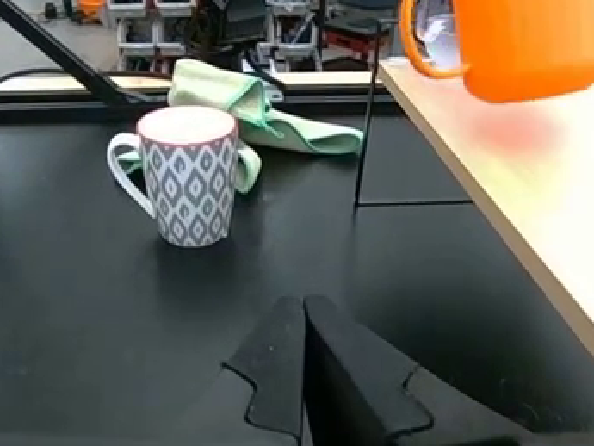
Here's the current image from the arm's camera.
- Please compare the spot at pixel 562,119 and the spot at pixel 100,414 and say which is nearer to the camera.
- The spot at pixel 100,414.
- Camera-to-spot at pixel 16,395 range?
- 34.3 cm.
- Roughly how far is the spot at pixel 493,205 from the spot at pixel 100,414 in the actual scene?
- 26.0 cm.
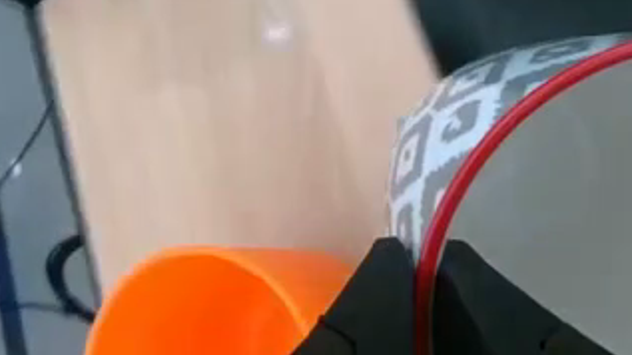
- Please compare the spot at pixel 10,180 and the spot at pixel 333,158 and say which is nearer to the camera.
- The spot at pixel 333,158.
- Camera-to-spot at pixel 437,80 range?
- 27.9 cm.
- Roughly how far is the spot at pixel 78,172 from the spot at pixel 266,44 in the actual scene?
- 12.7 cm.
